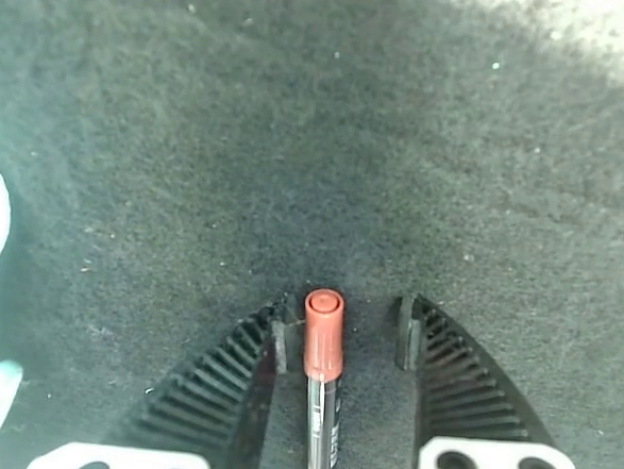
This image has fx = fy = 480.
Measured from the camera, the black-clothed counter at (302, 146) is 11 centimeters away.
Measured point to point, the red-capped pen at (322, 331) and the black-clothed counter at (302, 146) are 5 centimeters apart.
Checking the spot at (31, 11) against the spot at (189, 258), the farther from the camera turns out to be the spot at (189, 258).
Measured from the camera, the red-capped pen at (322, 331) is 12 centimeters away.
Measured from the camera, the closer of the spot at (259, 400) and the spot at (224, 275) is the spot at (259, 400).
